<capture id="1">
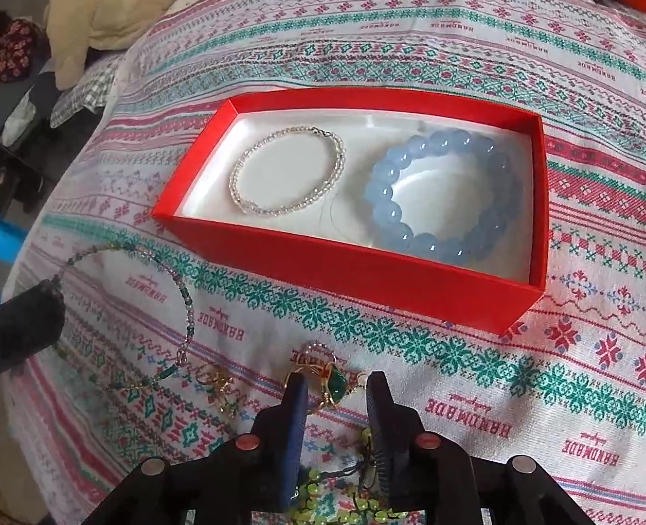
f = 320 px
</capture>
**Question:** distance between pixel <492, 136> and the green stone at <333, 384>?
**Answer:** 0.139 meters

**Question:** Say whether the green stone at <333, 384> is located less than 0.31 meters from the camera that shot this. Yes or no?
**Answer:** yes

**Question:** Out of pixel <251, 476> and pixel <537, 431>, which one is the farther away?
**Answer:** pixel <537, 431>

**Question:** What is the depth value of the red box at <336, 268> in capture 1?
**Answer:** 0.126 meters

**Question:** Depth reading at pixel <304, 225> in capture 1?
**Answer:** 0.141 meters

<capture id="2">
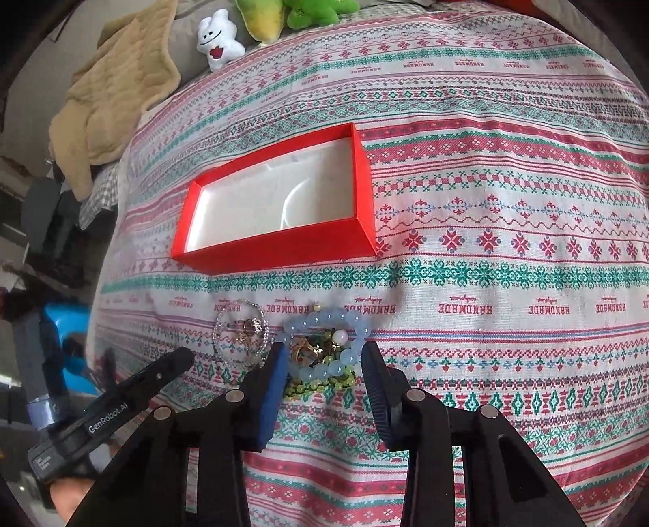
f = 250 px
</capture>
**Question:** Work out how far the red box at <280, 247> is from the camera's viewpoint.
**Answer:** 0.177 meters

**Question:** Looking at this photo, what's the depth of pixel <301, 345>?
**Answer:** 0.187 meters

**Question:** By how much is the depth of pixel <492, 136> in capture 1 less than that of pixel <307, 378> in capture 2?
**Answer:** 0.047 meters

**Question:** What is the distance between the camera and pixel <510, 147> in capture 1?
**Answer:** 0.120 meters

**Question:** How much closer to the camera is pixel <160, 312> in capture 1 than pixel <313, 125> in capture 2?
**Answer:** 0.046 meters

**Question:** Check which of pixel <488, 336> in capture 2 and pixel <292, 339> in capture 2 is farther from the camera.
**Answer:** pixel <292, 339> in capture 2

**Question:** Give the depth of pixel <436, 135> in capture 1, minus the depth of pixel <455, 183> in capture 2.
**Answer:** -0.034 meters

